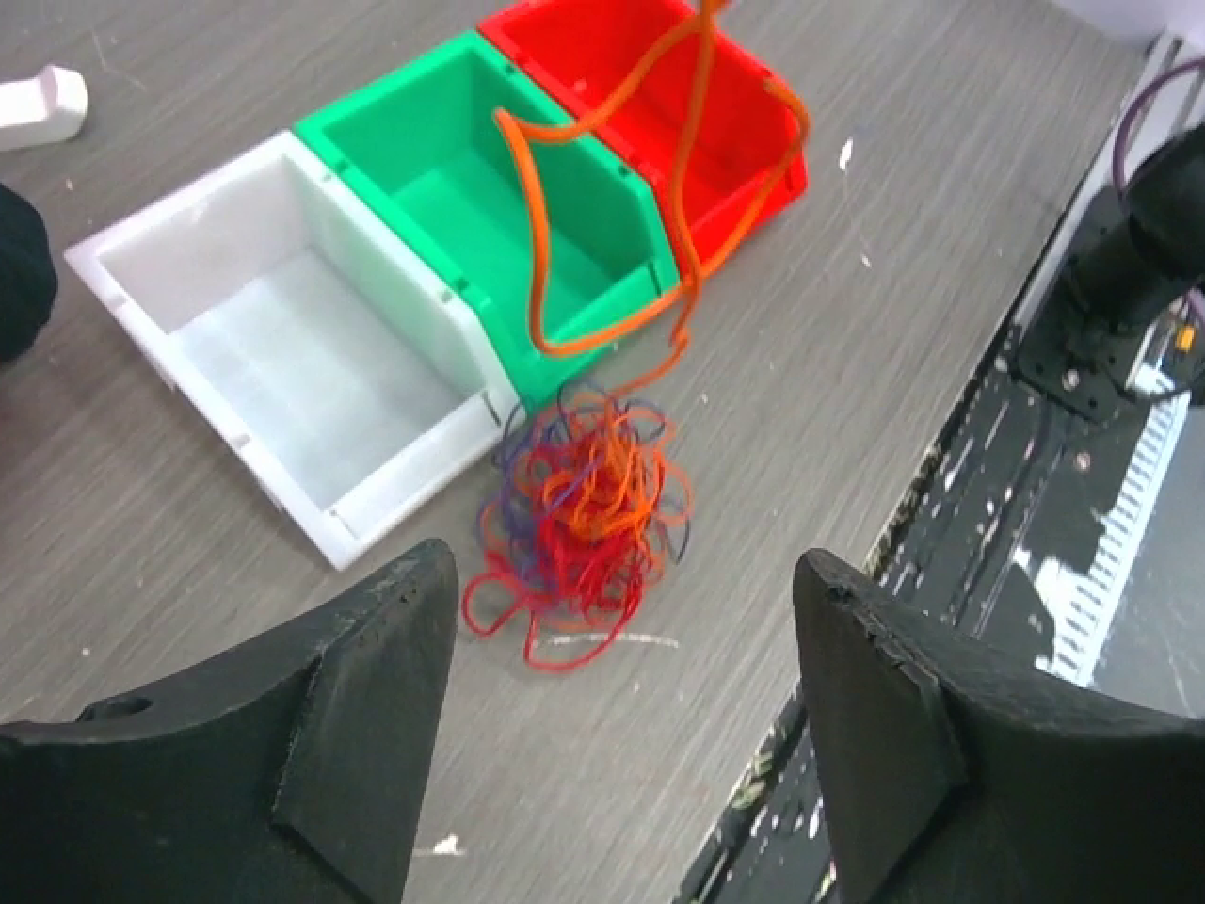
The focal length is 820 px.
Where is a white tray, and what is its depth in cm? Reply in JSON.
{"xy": [287, 315], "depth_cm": 44.9}
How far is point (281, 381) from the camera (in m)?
0.434
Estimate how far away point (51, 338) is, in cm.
42.2
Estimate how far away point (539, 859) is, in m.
0.373
